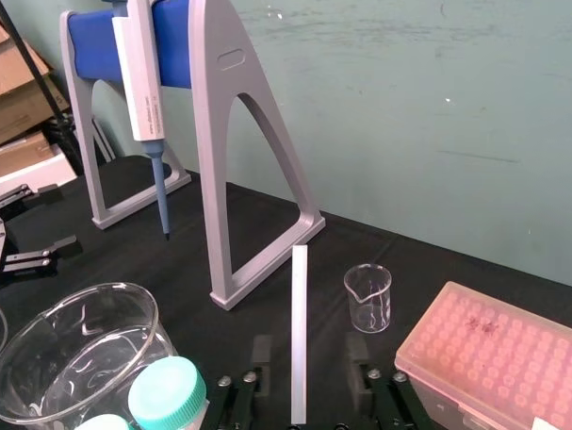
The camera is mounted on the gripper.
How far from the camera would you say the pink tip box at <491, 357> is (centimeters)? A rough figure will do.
23 cm.
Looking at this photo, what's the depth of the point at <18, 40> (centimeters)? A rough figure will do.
88 cm.
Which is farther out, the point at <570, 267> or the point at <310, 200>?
The point at <570, 267>.
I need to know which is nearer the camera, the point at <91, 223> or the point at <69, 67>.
The point at <69, 67>.
